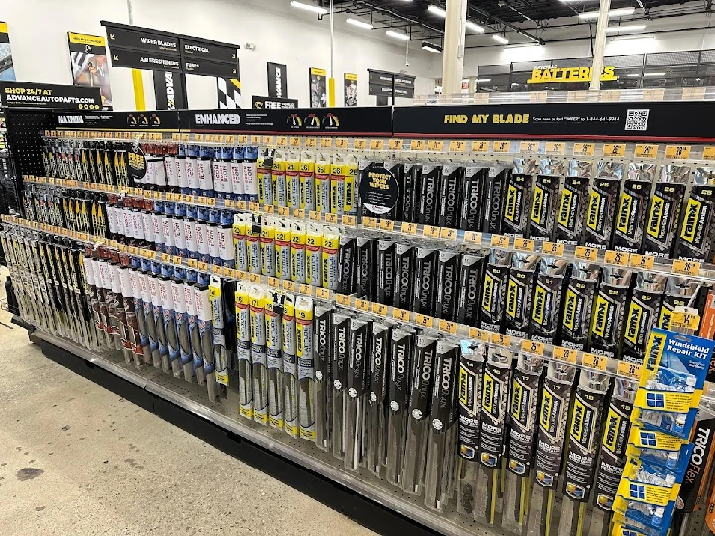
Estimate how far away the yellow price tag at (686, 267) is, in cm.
152.4
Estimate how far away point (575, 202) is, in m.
1.709
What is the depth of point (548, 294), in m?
1.787
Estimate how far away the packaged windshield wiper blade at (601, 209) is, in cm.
166.2
